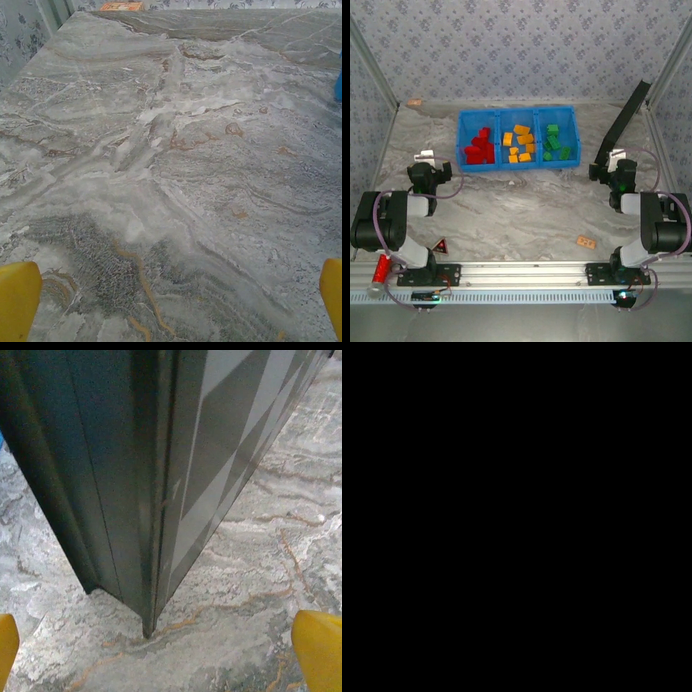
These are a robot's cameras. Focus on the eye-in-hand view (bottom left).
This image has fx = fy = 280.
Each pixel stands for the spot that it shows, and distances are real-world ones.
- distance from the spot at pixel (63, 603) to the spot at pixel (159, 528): 10.9 cm
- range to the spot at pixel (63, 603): 14.5 cm
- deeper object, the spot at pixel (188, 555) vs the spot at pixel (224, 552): the spot at pixel (224, 552)
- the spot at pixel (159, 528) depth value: 6.2 cm
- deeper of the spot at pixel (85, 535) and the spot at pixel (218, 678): the spot at pixel (218, 678)
